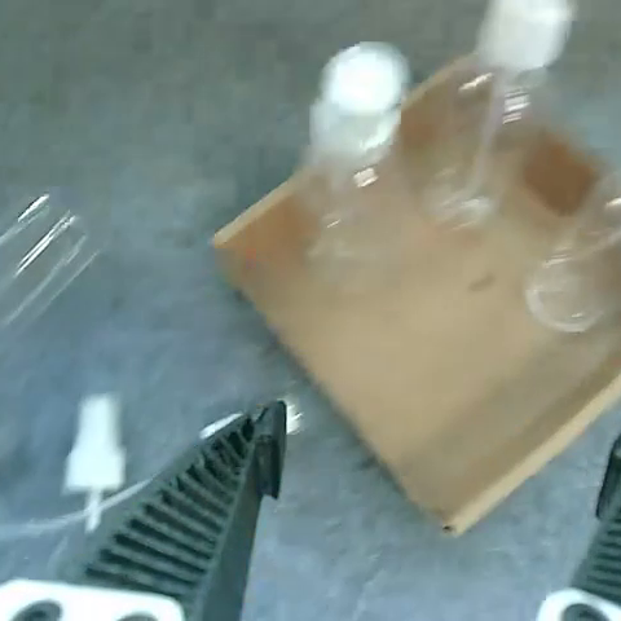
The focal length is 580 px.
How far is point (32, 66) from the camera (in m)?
0.344
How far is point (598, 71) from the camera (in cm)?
32.7
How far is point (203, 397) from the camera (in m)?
0.277
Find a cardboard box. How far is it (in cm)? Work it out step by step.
Position in the image: (461, 391)
Opposite edges: (328, 392), (600, 168)
Apparent size = sqrt((600 - 328)^2 + (392 - 168)^2) = 352 px
Actual size: about 15.9 cm
Distance = focal length * actual size / apparent size = 580 * 15.9 / 352 = 26.2 cm
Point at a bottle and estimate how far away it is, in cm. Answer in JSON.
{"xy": [595, 268], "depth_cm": 28.9}
